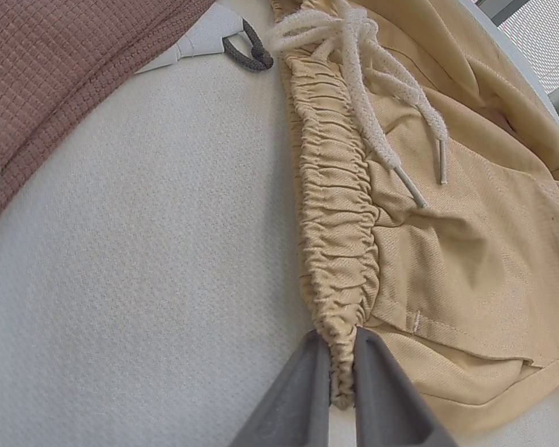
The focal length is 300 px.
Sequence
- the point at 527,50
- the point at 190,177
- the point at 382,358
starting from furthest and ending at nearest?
the point at 527,50, the point at 190,177, the point at 382,358

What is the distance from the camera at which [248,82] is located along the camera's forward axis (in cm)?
11.8

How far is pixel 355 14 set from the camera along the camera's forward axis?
0.105m

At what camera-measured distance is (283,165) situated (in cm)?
11.2

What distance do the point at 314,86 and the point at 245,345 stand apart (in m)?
0.096

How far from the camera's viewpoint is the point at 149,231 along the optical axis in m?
0.084

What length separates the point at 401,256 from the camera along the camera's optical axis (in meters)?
0.102

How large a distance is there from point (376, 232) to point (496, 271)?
0.237 ft

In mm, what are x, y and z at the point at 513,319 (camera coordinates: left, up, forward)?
(-108, -50, 113)

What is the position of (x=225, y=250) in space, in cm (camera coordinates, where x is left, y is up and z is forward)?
(1.6, -0.8, 9.2)

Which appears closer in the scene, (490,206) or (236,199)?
(236,199)

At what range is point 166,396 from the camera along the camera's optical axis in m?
0.071

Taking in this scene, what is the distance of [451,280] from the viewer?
0.106m

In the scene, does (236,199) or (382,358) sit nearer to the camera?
(382,358)

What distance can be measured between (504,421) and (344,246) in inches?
4.83

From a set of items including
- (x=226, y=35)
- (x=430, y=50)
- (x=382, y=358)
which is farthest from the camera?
(x=430, y=50)

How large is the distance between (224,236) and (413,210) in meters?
0.070

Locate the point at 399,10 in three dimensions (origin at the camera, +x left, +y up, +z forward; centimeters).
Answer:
(-6.4, 12.0, 13.0)

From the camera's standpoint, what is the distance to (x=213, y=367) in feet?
0.258

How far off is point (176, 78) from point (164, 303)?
0.079 m

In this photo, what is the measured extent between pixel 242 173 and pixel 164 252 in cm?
3.8

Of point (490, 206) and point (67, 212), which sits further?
point (490, 206)

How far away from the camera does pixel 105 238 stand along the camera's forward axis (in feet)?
0.254
